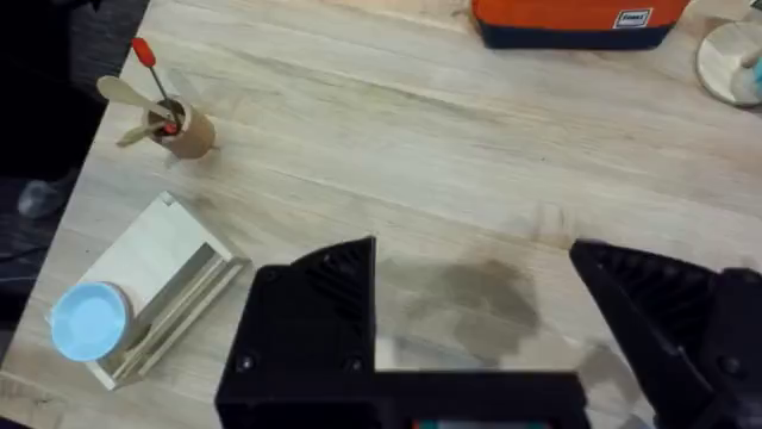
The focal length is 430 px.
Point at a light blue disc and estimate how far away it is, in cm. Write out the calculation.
Position in the image: (88, 321)
Edges: (49, 321), (131, 321)
Size in the image = 131 - 49 = 82 px
Real size ≈ 8.0 cm
Distance from the camera = focal length × real size / size in the image = 430 × 8.0 / 82 = 42.0 cm
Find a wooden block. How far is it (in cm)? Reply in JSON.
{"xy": [161, 286], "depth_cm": 45.4}
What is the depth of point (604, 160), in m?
0.498
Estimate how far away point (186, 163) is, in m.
0.539
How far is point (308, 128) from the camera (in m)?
0.535
